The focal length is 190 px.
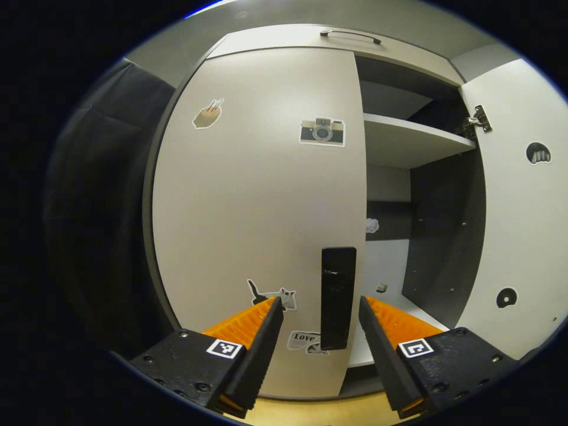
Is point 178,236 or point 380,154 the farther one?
point 380,154

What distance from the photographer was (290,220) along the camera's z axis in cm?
18.4

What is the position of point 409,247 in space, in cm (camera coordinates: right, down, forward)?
(35.9, 11.6, 45.4)

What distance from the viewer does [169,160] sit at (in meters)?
0.194

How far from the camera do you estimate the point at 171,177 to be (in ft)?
0.635

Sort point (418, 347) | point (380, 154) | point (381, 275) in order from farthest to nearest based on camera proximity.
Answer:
point (381, 275) → point (380, 154) → point (418, 347)

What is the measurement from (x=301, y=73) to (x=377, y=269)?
0.548m

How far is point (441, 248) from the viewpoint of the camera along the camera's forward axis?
11.91 inches

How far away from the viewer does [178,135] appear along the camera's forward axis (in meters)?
0.193

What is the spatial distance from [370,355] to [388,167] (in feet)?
1.722

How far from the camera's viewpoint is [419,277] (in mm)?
379

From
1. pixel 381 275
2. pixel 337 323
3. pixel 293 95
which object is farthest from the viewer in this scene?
pixel 381 275

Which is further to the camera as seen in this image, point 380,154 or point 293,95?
point 380,154

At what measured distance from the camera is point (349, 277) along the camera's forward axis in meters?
0.144

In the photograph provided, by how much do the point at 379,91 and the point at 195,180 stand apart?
41.7 centimetres

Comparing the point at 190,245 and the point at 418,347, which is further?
the point at 190,245

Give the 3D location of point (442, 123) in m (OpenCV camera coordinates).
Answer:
(0.332, -0.235, 0.262)

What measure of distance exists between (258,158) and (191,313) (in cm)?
23.4

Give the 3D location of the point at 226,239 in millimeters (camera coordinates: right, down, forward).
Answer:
(-61, 30, 190)

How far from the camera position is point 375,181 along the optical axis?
0.461m

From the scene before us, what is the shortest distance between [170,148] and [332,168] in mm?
197

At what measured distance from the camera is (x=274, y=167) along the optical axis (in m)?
0.184

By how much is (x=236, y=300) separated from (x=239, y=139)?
0.659 feet
